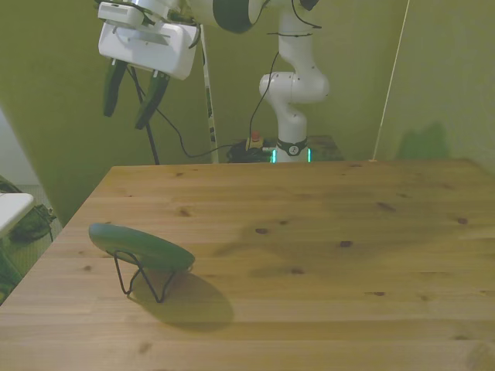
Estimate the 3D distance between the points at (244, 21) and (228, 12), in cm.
3.3
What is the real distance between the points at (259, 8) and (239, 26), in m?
0.05
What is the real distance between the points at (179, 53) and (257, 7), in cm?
18.6
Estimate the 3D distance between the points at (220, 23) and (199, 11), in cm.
4.3
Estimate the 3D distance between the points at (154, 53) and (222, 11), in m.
0.14
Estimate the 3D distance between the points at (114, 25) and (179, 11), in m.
0.13
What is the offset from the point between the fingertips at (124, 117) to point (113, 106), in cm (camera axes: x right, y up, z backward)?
-2.7, 2.4, -1.9
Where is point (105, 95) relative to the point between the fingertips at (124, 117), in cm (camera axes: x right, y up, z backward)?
-3.7, 4.1, -0.8
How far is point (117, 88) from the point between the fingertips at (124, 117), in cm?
5.8
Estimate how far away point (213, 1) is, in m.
0.52
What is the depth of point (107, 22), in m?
0.53
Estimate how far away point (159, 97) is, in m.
0.50
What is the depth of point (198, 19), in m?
0.57
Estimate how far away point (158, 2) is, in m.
0.46
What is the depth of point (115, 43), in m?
0.52
